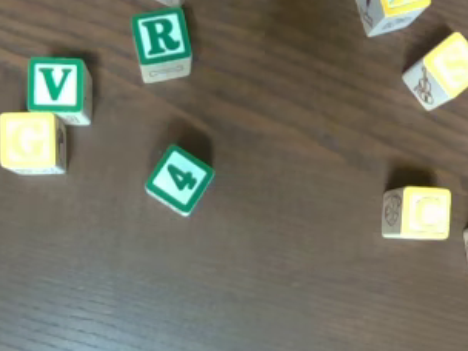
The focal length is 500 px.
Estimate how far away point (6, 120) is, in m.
0.273
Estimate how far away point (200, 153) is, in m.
0.313
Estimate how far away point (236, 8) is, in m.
0.313
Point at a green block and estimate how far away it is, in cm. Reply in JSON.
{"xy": [182, 174], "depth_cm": 28.2}
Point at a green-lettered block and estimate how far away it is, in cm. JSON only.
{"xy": [162, 42], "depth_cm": 28.1}
